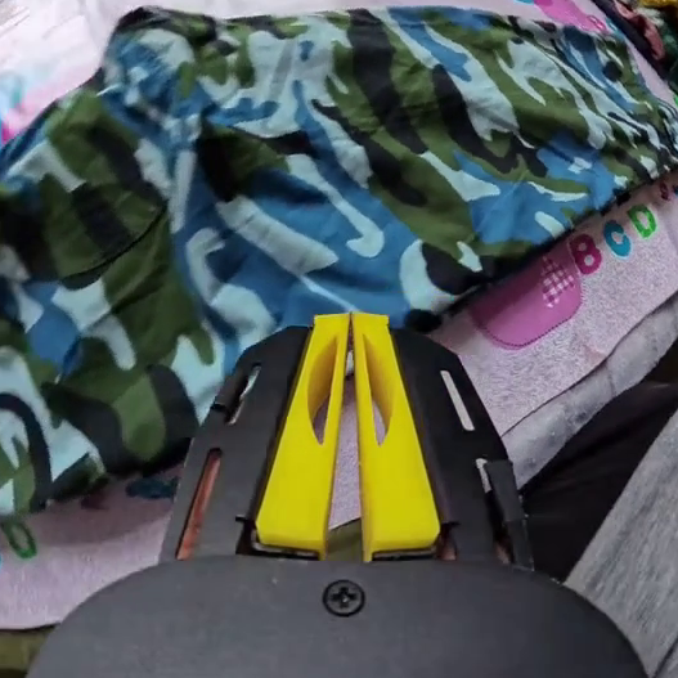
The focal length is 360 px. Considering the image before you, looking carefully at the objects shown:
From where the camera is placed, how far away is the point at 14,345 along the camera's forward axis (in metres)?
0.228

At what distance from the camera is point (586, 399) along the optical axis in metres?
0.308

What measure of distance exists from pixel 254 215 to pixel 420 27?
0.945 ft

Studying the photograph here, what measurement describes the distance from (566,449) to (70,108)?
0.539 metres

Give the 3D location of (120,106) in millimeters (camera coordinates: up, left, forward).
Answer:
(195, 185, 234)

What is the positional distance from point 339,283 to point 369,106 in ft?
0.554

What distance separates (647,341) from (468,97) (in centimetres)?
33.4

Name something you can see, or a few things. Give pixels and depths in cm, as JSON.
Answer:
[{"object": "camouflage shorts", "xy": [265, 197], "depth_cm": 26.1}]

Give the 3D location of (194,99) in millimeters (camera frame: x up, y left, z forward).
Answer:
(197, 119, 247)

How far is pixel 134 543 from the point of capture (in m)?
0.236

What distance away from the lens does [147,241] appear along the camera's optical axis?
0.828 feet

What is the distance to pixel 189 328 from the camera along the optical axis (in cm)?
25.6

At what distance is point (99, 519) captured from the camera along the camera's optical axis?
0.767 ft

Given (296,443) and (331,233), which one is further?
(331,233)

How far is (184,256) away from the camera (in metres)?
0.254

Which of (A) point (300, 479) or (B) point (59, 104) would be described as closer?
(A) point (300, 479)

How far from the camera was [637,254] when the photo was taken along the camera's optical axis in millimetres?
333
